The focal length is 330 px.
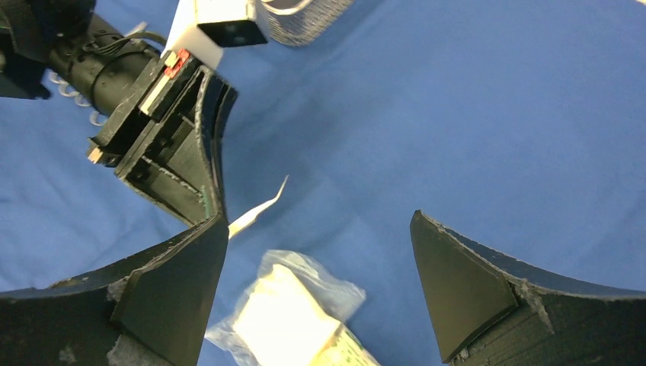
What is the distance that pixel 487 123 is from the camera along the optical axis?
1.114 ft

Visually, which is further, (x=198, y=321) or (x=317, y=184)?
(x=317, y=184)

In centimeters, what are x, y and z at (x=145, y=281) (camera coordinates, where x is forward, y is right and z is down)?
(8.1, -4.3, 2.4)

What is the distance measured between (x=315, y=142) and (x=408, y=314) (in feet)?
0.62

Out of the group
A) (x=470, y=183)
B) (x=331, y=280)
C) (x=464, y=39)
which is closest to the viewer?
(x=331, y=280)

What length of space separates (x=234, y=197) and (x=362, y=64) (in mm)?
207

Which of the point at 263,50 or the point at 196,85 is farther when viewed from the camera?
the point at 263,50

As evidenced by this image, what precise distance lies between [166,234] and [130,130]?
14.3cm

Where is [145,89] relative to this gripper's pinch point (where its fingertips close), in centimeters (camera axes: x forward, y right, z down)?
(6.4, -11.3, -7.8)

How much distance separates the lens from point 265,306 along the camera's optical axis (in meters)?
0.28

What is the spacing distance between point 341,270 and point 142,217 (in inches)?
8.39

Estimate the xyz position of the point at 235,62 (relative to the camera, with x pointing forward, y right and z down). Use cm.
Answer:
(39.3, -10.3, -14.5)

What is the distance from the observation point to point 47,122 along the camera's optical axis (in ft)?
1.29

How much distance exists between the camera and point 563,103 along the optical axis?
339 millimetres

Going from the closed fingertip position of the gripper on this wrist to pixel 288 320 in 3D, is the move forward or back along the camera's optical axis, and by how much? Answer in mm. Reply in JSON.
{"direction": "forward", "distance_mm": 125}

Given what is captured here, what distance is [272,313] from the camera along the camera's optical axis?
28.0 cm

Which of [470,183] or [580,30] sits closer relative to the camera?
[470,183]

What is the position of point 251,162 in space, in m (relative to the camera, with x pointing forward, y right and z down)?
(0.350, -0.074, -0.023)

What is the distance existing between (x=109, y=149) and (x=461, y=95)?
1.080 ft

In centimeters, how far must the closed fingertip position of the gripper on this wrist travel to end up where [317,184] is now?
18.7

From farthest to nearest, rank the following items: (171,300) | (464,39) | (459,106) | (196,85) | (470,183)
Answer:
1. (464,39)
2. (459,106)
3. (470,183)
4. (196,85)
5. (171,300)

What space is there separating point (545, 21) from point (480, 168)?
202 millimetres

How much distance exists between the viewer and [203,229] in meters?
0.12

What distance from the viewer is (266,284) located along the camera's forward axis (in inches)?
11.64

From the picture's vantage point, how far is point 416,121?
0.35 metres

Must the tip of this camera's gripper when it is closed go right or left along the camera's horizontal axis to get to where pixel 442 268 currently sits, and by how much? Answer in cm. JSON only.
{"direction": "right", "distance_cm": 4.3}

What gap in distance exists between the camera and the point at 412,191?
32.5cm
